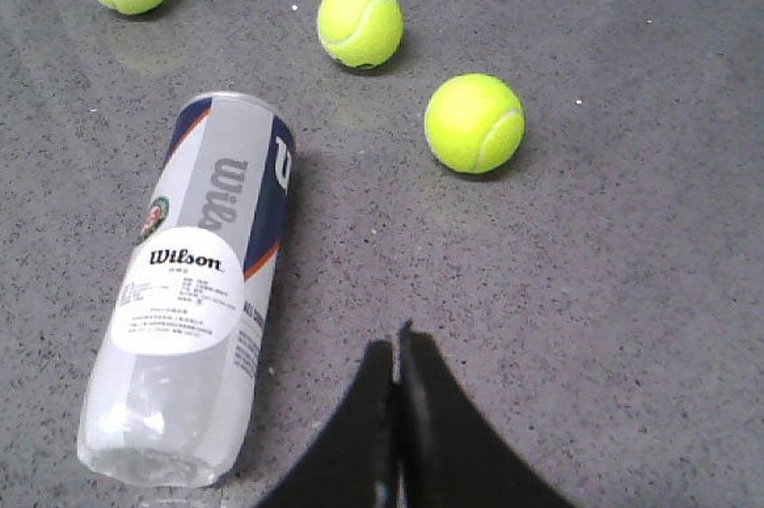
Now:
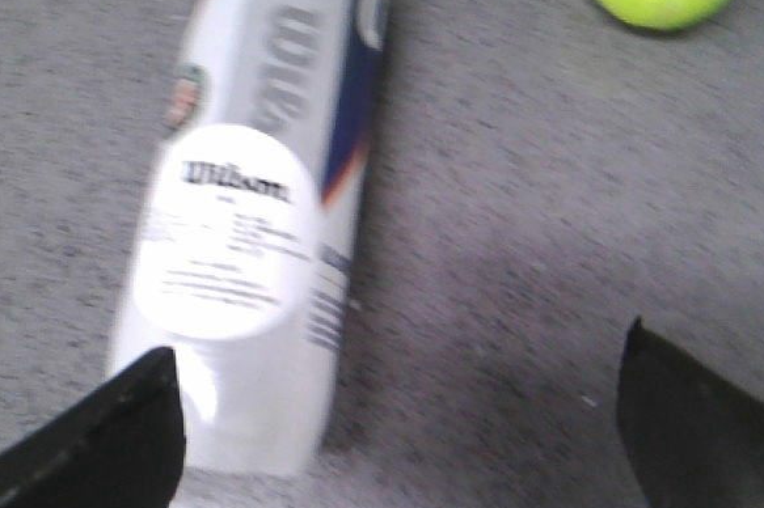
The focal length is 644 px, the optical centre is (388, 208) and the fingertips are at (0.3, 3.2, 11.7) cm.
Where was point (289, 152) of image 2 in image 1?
[223, 241]
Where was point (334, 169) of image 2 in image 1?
[255, 257]
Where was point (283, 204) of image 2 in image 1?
[218, 272]
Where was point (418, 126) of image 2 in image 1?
[319, 245]
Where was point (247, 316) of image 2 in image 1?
[189, 340]
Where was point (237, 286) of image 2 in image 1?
[184, 322]
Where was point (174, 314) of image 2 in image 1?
[138, 342]
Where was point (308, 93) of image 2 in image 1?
[238, 207]
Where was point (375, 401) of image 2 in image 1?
[287, 438]
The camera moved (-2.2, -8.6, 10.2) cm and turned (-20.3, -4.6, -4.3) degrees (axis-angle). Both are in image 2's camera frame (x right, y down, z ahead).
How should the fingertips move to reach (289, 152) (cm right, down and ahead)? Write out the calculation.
In image 1: (223, 241)
Lens distortion: small
With the camera's turn undone = (223, 241) rotated by (20.3, 4.6, 4.3) degrees = (278, -3)
Disparity in y = -3 - 152 = -155 px
Pixels from centre = -3 - 208 = -211 px
Depth = (focal length * move down - pixels from centre * move ahead) / disparity = (644 * (-8.6) - (-211) * 10.2) / (-155) = (-5538.4 - (-2152.2)) / (-155) = -3386.2 / (-155) = 21.8 cm
Right of the camera = (x - centre x) * depth / focal length = (289 - 388) * 21.8 / 644 = -3.4 cm
Down from the camera = (y - centre y) * depth / focal length = (152 - 208) * 21.8 / 644 = -1.9 cm
From the fingertips = (right, down, depth) - fingertips = (-3.4, -1.9, 21.8) - (0.3, 3.2, 11.7) = (-3.7, -5.1, 10.1) cm
If I closed now, would that point be between the fingertips? no
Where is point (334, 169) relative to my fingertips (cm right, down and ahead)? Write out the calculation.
In image 1: (255, 257)
Lens distortion: small
With the camera's turn undone = (255, 257) rotated by (20.3, 4.6, 4.3) degrees = (310, 16)
Disparity in y = 16 - 169 = -153 px
Pixels from centre = 16 - 208 = -192 px
Depth = (focal length * move down - pixels from centre * move ahead) / disparity = (644 * (-8.6) - (-192) * 10.2) / (-153) = (-5538.4 - (-1958.4)) / (-153) = -3580 / (-153) = 23.4 cm
Right of the camera = (x - centre x) * depth / focal length = (334 - 388) * 23.4 / 644 = -2.0 cm
Down from the camera = (y - centre y) * depth / focal length = (169 - 208) * 23.4 / 644 = -1.4 cm
From the fingertips = (right, down, depth) - fingertips = (-2.0, -1.4, 23.4) - (0.3, 3.2, 11.7) = (-2.3, -4.6, 11.7) cm
If I closed now, would that point be between the fingertips? no
